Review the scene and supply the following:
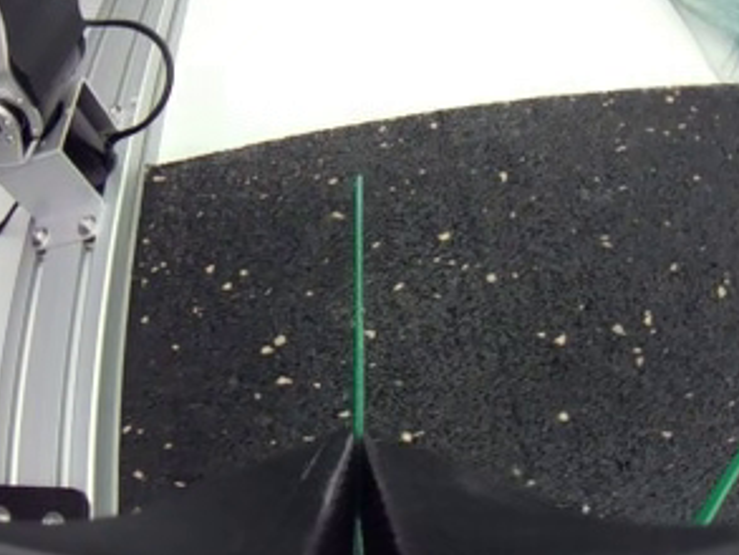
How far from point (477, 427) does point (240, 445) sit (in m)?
0.119

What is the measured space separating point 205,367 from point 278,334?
0.045 m

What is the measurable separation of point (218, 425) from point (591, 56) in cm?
35.7

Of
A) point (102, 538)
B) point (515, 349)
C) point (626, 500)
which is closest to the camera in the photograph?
point (102, 538)

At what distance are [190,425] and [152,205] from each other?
0.155 m

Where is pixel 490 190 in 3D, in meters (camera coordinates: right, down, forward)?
(0.070, -0.051, 0.326)

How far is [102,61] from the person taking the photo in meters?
0.417

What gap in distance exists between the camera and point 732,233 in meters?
0.288

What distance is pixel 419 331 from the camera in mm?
292

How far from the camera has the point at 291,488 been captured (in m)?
0.067

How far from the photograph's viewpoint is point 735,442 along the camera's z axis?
23.7 cm

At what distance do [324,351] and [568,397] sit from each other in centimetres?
12.6

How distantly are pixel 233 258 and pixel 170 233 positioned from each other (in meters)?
0.052

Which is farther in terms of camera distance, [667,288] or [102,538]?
[667,288]

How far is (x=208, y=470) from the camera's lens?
0.274 metres

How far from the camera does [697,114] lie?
33.1 cm

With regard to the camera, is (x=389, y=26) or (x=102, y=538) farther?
(x=389, y=26)

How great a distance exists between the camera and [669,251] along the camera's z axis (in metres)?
0.290

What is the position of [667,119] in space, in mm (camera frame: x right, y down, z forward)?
(196, -105, 332)

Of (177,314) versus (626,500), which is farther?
(177,314)

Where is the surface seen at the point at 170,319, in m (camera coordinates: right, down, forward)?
(-0.116, 0.024, 0.319)

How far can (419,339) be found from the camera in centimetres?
29.1

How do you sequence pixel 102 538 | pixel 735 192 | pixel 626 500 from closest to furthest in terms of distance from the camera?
pixel 102 538 → pixel 626 500 → pixel 735 192
